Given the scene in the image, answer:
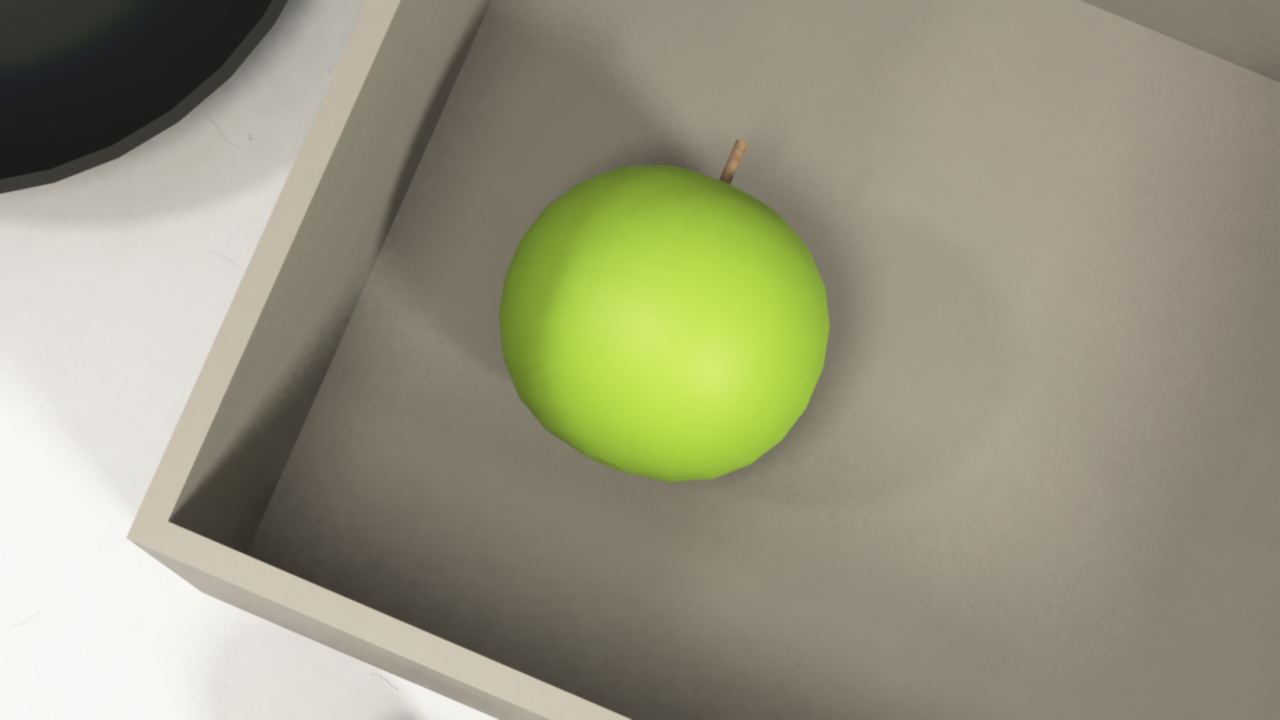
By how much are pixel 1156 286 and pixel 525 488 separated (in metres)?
0.144

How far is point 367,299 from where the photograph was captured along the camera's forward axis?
2.560 ft

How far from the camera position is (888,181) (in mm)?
785

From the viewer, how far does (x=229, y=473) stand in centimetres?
70.3

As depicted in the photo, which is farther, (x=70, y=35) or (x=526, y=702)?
(x=70, y=35)

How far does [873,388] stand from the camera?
778 mm

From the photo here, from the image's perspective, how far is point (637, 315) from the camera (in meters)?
0.712

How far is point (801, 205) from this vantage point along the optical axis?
78.4cm

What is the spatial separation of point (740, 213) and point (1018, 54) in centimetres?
9.7

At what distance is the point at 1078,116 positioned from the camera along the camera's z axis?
78.7cm

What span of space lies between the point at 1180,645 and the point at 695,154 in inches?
5.85

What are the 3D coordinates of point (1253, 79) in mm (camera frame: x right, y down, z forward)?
(134, -61, 788)

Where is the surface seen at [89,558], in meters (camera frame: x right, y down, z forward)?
(-0.118, 0.043, 0.775)

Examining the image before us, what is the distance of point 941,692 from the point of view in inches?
30.25

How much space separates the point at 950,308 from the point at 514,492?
10.2 cm

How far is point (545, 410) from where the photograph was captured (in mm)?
732

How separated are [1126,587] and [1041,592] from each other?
18mm

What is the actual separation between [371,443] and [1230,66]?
20.5 cm

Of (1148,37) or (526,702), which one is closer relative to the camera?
(526,702)

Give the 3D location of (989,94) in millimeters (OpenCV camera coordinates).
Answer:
(76, -58, 787)

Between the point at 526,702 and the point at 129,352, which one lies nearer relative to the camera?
the point at 526,702
